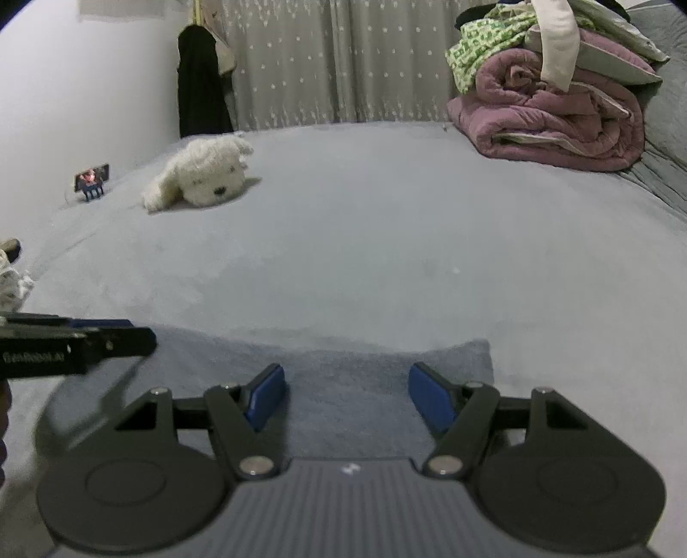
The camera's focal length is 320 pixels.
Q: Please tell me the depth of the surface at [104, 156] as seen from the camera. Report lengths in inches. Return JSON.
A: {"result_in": 53.1}
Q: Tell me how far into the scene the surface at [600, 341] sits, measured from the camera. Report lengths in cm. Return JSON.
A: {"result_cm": 20.0}
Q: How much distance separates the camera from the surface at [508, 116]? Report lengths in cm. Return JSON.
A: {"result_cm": 62.9}
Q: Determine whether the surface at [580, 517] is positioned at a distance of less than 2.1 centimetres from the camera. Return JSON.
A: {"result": false}
